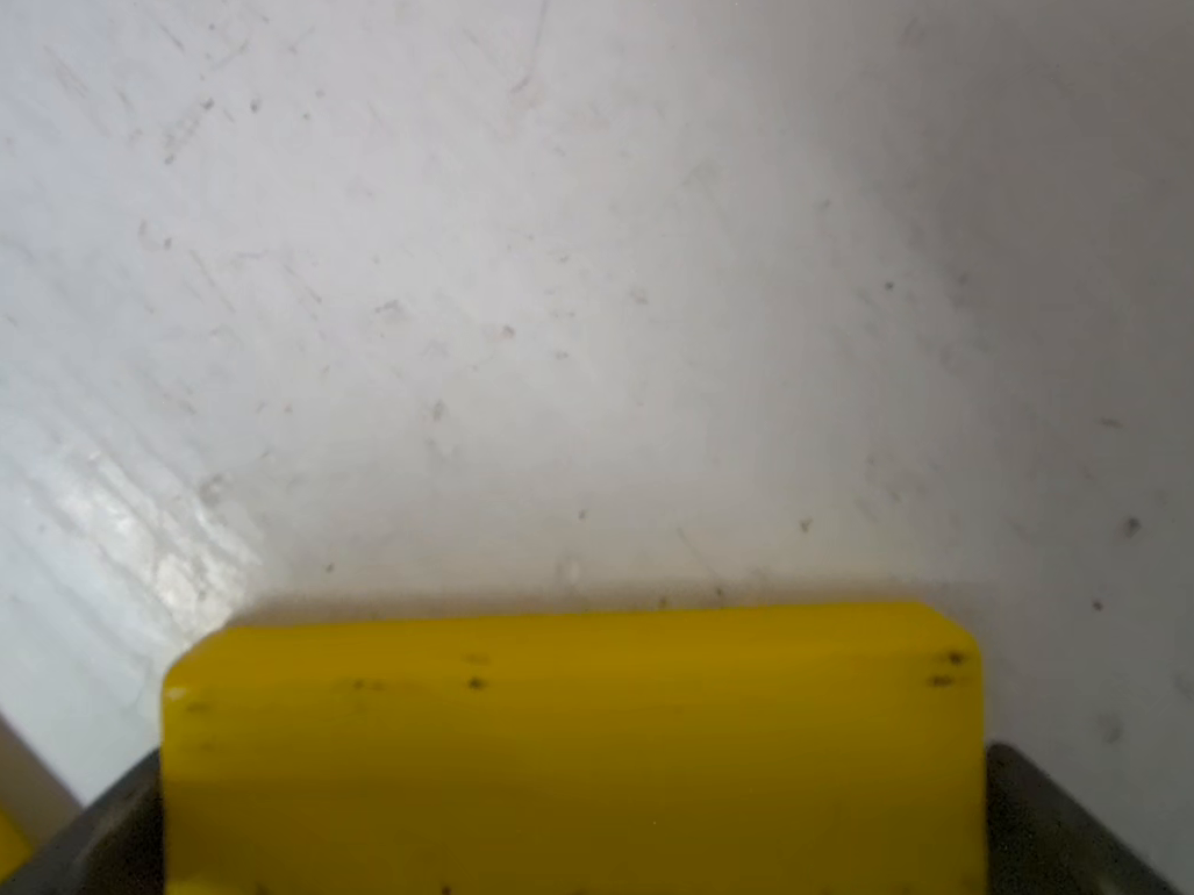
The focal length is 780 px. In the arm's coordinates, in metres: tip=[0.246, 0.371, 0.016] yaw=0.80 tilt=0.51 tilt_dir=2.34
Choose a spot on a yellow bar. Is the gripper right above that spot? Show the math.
Yellow bar: at (609, 770)
Spot straight below the gripper: (588, 792)
Error right in the image ≈ 0.002 m
Error up in the image ≈ 0.006 m
Image right, in the arm's axes = (cos(yaw), sin(yaw)) = (cos(0.80), sin(0.80)) = (0.697, 0.717)
Image up, in the arm's axes = (-sin(yaw), cos(yaw)) = (-0.717, 0.697)
Move = error right * image right + error up * image up = 0.002 * (0.697, 0.717) + 0.006 * (-0.717, 0.697) = (-0.003, 0.006) m
New position = tip + move = (0.246, 0.371) + (-0.003, 0.006) = (0.243, 0.377) m
Distance to move = sqrt((-0.003)^2 + 0.006^2) = 0.007 m
Lined up (within 0.02 m)? 0.007 < 0.02, so yes
